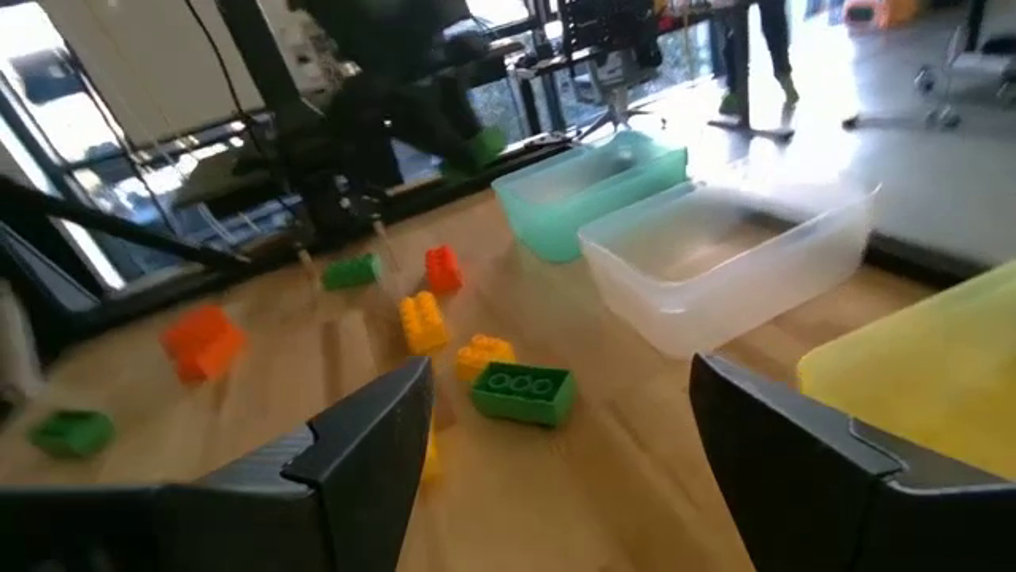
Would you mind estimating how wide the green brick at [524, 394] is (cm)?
3.8
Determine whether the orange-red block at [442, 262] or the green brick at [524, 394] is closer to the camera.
green brick
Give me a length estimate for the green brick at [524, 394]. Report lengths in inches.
2.7
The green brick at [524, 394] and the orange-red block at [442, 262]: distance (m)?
0.238
